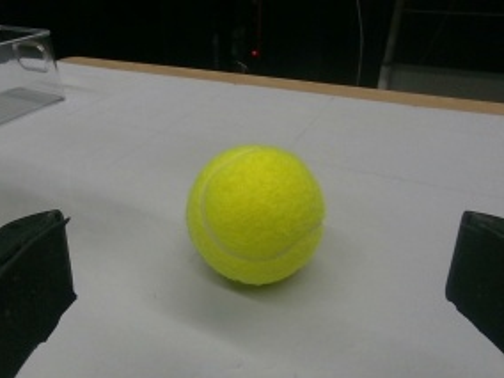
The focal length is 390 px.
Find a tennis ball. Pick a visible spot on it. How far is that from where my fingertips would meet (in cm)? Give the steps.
Where the fingertips would meet: at (257, 235), depth ≈ 11.2 cm
Tennis ball: at (254, 215), depth ≈ 15.6 cm
Ahead = object depth − fingertip depth = 15.6 − 11.2 = 4.4 cm
Right of the fingertips ≈ 0.3 cm
Down from the fingertips ≈ -0.5 cm
Straight-line distance = √(ahead² + right² + down²) = √(4.4² + 0.3² + (-0.5)²) = 4.4 cm
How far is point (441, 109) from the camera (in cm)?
38.3
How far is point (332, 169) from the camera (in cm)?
28.9
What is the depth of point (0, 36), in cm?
41.8
